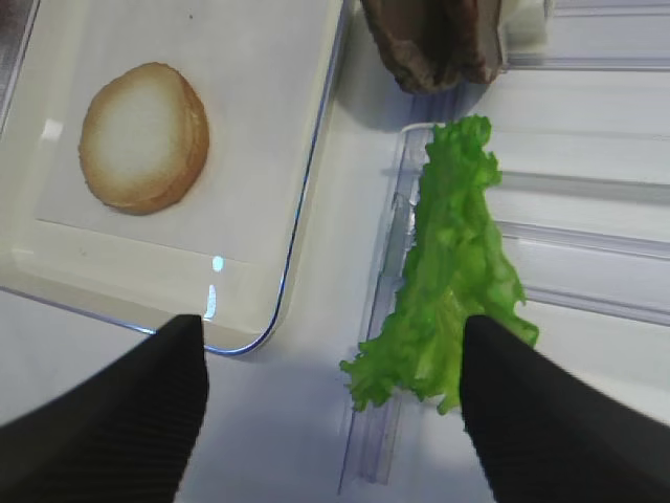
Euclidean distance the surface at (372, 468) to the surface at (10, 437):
21.4 cm.
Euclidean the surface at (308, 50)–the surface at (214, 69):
6.7 cm.
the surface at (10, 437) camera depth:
6.8 cm.
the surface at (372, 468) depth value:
25.3 cm.
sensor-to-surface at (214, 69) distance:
33.1 cm.
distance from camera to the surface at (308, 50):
30.6 cm.
